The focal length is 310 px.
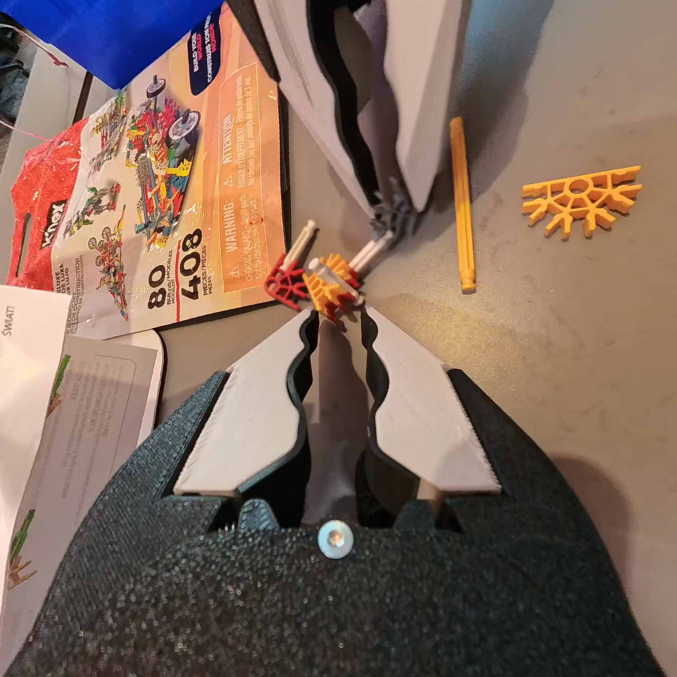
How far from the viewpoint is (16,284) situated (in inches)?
12.07

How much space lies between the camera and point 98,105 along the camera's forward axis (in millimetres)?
326

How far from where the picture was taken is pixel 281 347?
0.10 meters

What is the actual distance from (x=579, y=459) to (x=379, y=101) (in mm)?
201

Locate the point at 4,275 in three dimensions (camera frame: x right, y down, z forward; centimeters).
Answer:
(-36.9, -6.8, 34.6)

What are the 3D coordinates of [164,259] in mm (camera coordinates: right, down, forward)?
(-122, -55, 220)

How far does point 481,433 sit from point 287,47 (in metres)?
0.14

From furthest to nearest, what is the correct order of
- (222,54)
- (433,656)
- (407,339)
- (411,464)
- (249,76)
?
(222,54), (249,76), (407,339), (411,464), (433,656)

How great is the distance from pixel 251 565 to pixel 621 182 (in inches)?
6.87

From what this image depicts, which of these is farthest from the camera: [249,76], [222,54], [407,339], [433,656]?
[222,54]

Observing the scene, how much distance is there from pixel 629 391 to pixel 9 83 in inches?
172.59

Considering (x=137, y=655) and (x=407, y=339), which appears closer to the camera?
(x=137, y=655)

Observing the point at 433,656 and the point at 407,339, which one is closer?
the point at 433,656

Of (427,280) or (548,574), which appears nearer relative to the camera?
(548,574)

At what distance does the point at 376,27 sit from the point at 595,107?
139 mm

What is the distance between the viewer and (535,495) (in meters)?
0.06

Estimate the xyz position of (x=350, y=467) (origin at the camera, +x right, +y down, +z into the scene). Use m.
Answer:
(0.006, 0.061, 0.144)

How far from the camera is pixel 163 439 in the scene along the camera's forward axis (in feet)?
0.24

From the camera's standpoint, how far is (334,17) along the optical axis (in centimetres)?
11.9

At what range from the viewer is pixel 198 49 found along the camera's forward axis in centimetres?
23.6

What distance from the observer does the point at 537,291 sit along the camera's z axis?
0.411 ft

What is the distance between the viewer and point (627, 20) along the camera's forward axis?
0.428ft

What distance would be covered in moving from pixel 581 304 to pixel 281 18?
0.493 feet
